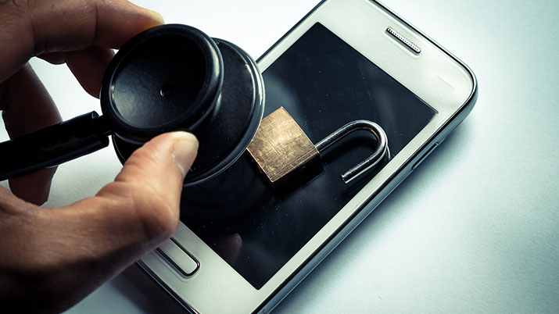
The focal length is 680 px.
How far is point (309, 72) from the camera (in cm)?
26.0
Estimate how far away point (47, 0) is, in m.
0.219
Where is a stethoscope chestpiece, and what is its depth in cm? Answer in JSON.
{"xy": [184, 94], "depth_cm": 18.7}
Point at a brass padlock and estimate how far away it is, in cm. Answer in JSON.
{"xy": [299, 149], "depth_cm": 23.9}
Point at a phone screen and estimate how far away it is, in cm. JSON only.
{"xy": [319, 112], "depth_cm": 25.4}
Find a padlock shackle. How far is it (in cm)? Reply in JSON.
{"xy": [369, 160], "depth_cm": 23.7}
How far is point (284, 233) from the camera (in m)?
0.238
